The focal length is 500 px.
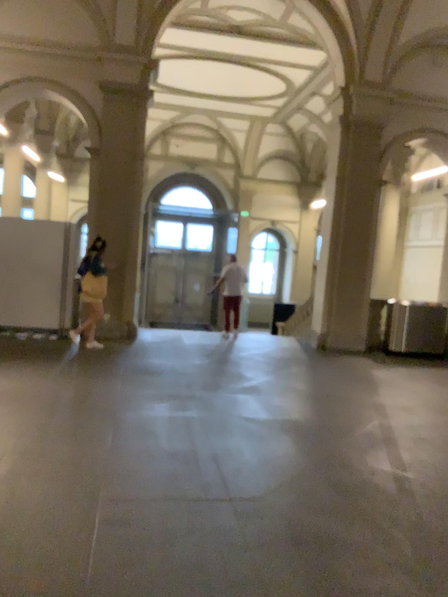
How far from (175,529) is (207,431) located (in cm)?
159

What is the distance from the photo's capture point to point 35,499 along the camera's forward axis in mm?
3012

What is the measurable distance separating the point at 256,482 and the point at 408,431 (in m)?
2.03

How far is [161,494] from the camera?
3191 mm

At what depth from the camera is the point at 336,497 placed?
3354 mm

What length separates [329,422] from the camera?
4.89m

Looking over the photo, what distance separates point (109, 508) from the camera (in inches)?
117

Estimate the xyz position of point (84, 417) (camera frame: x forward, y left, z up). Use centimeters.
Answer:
(445, 124, -106)

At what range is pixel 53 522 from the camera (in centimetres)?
278

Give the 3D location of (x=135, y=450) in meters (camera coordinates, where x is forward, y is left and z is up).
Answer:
(3.86, 0.68, -1.17)

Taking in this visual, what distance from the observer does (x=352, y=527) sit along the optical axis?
298 centimetres

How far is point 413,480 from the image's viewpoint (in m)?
3.71

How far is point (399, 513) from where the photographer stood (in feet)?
10.5

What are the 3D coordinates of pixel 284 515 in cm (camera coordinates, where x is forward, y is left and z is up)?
(305, -36, -132)
